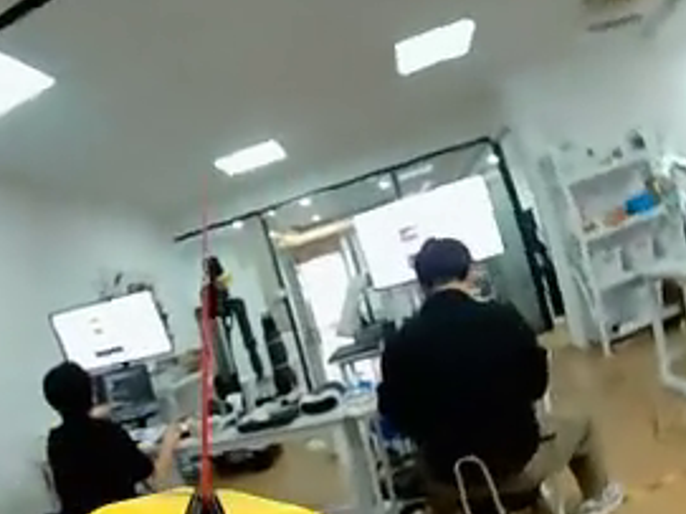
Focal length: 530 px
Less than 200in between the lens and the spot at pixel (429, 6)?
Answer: yes
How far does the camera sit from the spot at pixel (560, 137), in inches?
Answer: 177.8in
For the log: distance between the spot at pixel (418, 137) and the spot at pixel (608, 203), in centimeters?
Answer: 218.1cm
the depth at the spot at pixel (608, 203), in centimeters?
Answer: 435.3cm
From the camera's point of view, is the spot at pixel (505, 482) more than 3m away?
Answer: no
